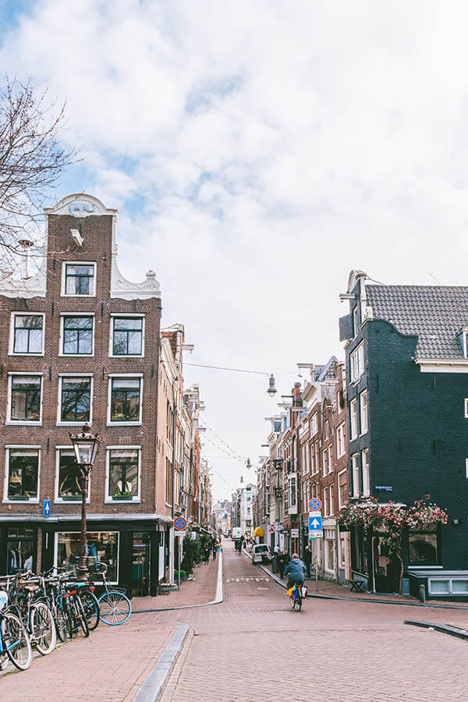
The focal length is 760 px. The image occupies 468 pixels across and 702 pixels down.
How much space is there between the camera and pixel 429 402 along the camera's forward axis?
104ft

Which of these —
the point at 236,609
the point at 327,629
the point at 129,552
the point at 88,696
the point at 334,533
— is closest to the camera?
the point at 88,696

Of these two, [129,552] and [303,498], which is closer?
[129,552]

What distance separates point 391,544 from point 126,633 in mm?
15255

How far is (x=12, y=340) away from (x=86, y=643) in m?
20.6

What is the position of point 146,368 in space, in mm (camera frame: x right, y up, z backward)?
(-3793, -759, -32656)

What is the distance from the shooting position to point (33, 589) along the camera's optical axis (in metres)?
13.0

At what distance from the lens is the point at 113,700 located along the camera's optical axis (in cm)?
859

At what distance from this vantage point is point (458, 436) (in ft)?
104

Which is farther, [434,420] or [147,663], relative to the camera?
[434,420]

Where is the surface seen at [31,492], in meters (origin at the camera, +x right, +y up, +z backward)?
(-8.48, -5.93, -31.66)

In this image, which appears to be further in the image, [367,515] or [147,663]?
[367,515]

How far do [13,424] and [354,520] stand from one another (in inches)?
580

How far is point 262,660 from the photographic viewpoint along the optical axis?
40.3 feet

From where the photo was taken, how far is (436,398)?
3186cm

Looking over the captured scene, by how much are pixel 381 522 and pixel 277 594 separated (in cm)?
682

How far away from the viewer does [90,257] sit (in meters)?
33.5

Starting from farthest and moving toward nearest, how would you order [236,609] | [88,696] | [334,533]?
[334,533]
[236,609]
[88,696]

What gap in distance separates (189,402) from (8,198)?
159 feet

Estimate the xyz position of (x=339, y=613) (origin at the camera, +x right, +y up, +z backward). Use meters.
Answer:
(3.17, -7.88, -22.69)

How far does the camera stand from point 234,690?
956cm

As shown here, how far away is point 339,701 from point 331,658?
376 centimetres

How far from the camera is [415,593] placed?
93.2 ft
